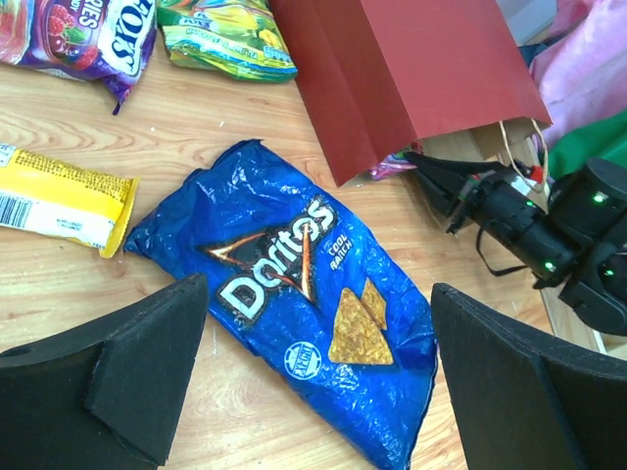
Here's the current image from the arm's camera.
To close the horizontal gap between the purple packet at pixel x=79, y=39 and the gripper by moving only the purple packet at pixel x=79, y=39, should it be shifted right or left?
Right
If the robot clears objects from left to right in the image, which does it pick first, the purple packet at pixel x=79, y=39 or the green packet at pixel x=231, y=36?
The purple packet
